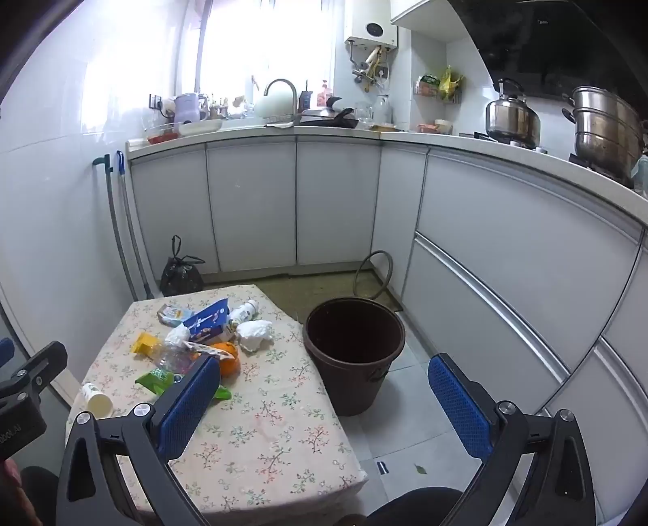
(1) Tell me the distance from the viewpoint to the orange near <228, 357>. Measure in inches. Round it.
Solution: Estimated at 18 in.
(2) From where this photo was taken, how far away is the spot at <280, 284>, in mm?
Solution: The depth is 1277 mm.
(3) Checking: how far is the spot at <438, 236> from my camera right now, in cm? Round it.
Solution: I'd estimate 75 cm.
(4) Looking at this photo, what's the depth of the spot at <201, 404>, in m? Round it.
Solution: About 0.09 m.
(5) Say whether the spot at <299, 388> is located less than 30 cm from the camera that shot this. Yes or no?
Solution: no
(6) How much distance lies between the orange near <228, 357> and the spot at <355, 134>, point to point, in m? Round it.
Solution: 1.03 m or so.
